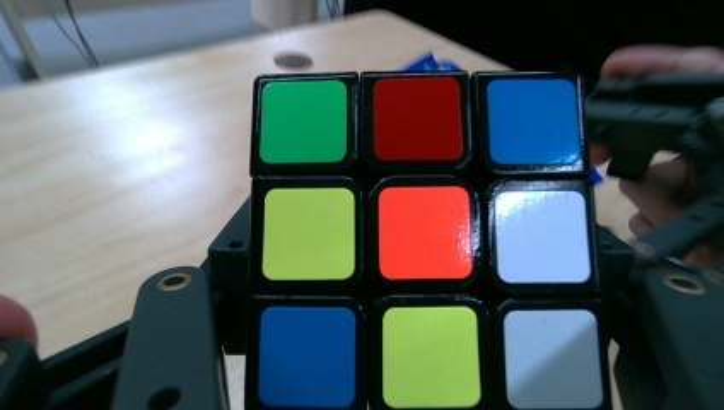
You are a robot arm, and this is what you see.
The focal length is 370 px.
depth offset pixel (130, 31) relative to the glossy puzzle cube at (422, 238) - 172 cm
pixel (321, 296) depth from viewpoint - 7 cm
camera depth of pixel (86, 123) - 33 cm
farther from lens, pixel (455, 253) or pixel (55, 67) - Pixel (55, 67)
pixel (654, 122) depth value - 17 cm
pixel (446, 181) distance from viewpoint - 7 cm
the glossy puzzle cube at (422, 238) distance from pixel (86, 123) - 38 cm
